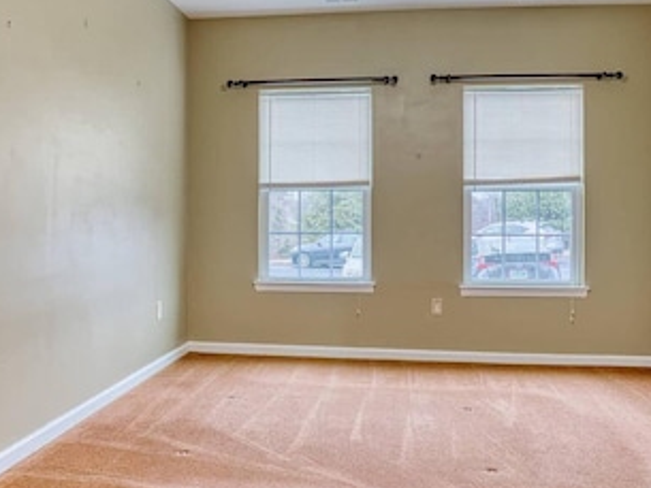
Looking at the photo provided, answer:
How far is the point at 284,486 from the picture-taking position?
2700mm

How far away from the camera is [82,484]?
2.63 meters

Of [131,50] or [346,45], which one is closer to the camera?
[131,50]

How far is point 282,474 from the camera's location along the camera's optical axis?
2.84 metres

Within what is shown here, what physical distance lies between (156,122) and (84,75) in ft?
3.60

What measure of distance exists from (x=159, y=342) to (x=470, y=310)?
95.0 inches

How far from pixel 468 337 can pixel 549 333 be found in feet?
2.01

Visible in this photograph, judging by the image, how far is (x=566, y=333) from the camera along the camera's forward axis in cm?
501

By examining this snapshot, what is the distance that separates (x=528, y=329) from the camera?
198 inches

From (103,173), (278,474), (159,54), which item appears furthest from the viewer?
(159,54)

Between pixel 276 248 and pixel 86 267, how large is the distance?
1.97 m

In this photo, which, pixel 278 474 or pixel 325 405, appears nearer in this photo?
pixel 278 474

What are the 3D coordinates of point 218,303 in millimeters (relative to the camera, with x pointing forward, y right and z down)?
(5200, -901, 492)

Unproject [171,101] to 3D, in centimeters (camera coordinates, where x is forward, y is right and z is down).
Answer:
(476, -120, -111)

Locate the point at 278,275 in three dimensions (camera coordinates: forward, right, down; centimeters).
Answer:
(517, -40, 26)

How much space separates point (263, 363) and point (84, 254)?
6.24 ft

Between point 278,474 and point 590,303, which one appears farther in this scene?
point 590,303

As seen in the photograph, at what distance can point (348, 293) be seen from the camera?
5.10m

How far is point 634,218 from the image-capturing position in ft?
16.2

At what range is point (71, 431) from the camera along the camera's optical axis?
10.7 ft

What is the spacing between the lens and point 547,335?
5022 mm

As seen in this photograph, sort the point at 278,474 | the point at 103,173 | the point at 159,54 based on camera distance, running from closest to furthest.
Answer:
the point at 278,474
the point at 103,173
the point at 159,54

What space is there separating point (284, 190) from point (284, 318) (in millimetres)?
1049
